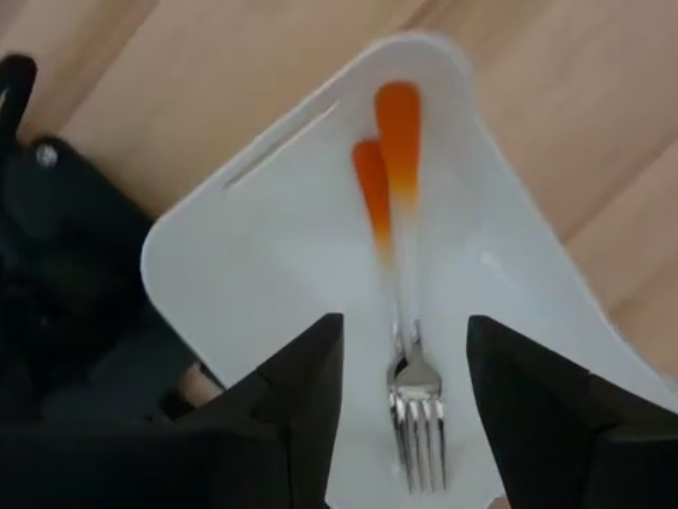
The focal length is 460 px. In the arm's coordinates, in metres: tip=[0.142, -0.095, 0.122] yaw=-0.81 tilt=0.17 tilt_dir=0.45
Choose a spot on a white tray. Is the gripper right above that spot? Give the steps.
White tray: pixel (270, 269)
Where the gripper would land: (377, 247)
Offset right in the picture ≈ -0.057 m
Offset up in the picture ≈ -0.012 m
Picture right, in the arm's axes = (cos(yaw), sin(yaw)) = (cos(-0.81), sin(-0.81)) = (0.689, -0.724)
Picture up, in the arm's axes = (-sin(yaw), cos(yaw)) = (0.724, 0.689)
Move = offset right · picture right + offset up · picture up = -0.057 · (0.689, -0.724) + (-0.012) · (0.724, 0.689) = (-0.048, 0.033) m
New position = tip + move = (0.142, -0.095) + (-0.048, 0.033) = (0.094, -0.062) m
Distance to move = √((-0.048)² + 0.033²) = 0.058 m
Lined up (within 0.02 m)? 0.058 ≥ 0.02, so no
